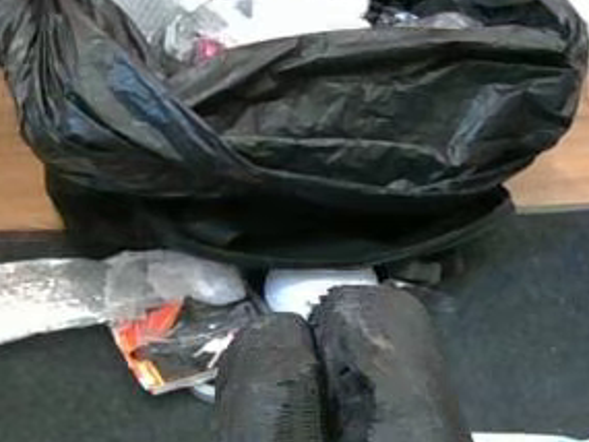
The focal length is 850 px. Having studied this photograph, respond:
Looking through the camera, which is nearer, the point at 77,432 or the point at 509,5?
the point at 77,432

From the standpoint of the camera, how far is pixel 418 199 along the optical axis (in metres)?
0.692

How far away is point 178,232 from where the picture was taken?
0.679m

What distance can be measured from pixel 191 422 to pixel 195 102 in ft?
0.811

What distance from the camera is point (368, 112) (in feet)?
2.280

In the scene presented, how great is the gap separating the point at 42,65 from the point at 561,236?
0.526m

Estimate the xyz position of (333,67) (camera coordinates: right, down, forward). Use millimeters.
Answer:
(32, -125, 673)

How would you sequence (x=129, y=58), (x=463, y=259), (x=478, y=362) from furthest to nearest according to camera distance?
1. (x=463, y=259)
2. (x=478, y=362)
3. (x=129, y=58)

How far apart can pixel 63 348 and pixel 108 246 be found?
118mm

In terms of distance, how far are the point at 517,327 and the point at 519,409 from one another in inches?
3.64

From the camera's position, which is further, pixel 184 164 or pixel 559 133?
pixel 559 133

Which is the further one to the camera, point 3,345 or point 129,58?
point 3,345

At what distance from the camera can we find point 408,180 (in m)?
0.707

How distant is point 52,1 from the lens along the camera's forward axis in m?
0.651

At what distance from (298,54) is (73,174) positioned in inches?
7.87

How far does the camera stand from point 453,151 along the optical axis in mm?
713

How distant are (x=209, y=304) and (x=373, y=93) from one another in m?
0.228

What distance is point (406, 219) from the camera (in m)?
0.718

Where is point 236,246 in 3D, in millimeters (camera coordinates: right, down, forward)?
(-47, 21, 685)

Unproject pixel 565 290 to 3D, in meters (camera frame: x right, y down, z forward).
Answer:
(0.250, 0.063, 0.777)

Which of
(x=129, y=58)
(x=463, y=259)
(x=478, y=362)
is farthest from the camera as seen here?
(x=463, y=259)

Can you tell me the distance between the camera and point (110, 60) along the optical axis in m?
0.607

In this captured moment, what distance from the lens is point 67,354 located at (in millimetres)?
702
